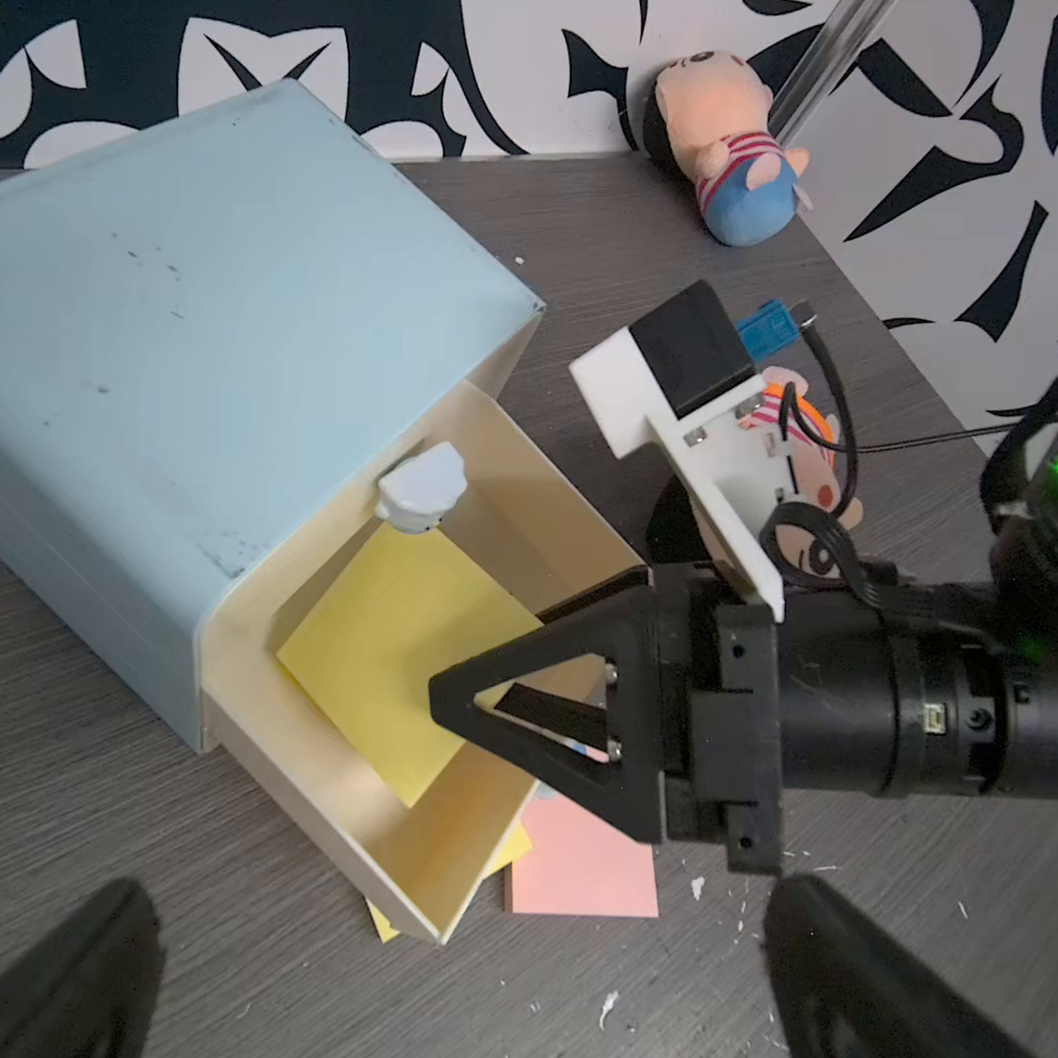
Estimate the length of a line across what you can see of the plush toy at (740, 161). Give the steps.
Actual span ≈ 17.2 cm
Opposite edges: (666, 66), (788, 221)
Apparent span = √((788 − 666)² + (221 − 66)²) = 197 px
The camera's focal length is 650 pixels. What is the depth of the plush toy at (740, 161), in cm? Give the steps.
Depth = focal length × actual span / apparent span = 650 × 17.2 / 197 = 56.8 cm
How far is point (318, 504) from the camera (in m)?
0.17
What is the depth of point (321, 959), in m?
0.27
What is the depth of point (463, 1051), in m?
0.27
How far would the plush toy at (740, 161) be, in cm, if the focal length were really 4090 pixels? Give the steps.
Depth = focal length × actual span / apparent span = 4090 × 17.2 / 197 = 357.1 cm
